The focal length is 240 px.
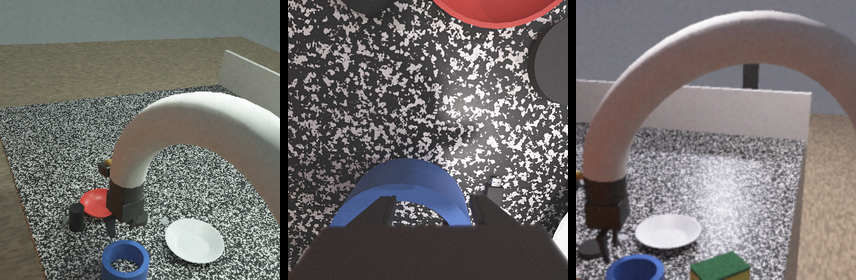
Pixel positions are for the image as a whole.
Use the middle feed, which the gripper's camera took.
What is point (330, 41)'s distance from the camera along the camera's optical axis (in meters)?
0.172

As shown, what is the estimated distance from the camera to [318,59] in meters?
0.175

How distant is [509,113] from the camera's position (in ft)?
0.600

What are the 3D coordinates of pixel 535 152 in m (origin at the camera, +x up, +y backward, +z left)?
(-0.010, -0.190, -0.087)

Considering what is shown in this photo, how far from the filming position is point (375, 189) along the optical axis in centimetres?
14.8

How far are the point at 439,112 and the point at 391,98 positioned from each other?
38 millimetres

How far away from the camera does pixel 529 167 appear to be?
0.635ft

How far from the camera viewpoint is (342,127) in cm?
18.7

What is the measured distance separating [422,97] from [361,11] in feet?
0.228

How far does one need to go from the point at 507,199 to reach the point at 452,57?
12.4cm

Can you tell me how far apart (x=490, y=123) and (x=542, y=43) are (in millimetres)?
65

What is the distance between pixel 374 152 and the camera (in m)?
0.192

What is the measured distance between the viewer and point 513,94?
0.179m

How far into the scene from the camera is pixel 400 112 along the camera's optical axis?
184 mm

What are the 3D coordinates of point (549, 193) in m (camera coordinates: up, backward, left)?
(-0.045, -0.199, -0.103)

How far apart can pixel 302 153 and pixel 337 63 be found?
77 mm

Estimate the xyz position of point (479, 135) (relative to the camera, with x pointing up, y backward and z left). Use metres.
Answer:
(0.003, -0.188, -0.041)
